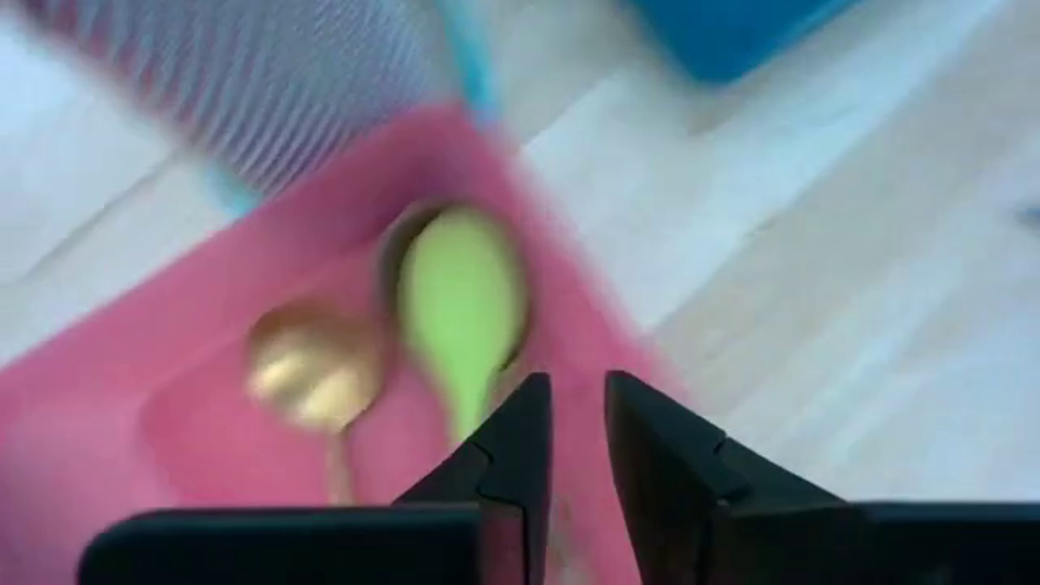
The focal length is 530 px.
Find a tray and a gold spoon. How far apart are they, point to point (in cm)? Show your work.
Tray: pixel (135, 431), depth ~ 20.1 cm
Gold spoon: pixel (316, 350), depth ~ 18.8 cm
Gap in the image plane ~ 8.2 cm
Depth gap = 20.1 - 18.8 = 1.3 cm
Distance = sqrt(gap in the image plane**2 + depth gap**2) = sqrt(8.2**2 + 1.3**2) = 8.3 cm
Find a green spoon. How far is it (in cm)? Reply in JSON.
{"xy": [460, 285], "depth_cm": 18.2}
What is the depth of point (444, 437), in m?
0.206
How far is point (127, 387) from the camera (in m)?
0.194
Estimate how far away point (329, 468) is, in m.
0.204
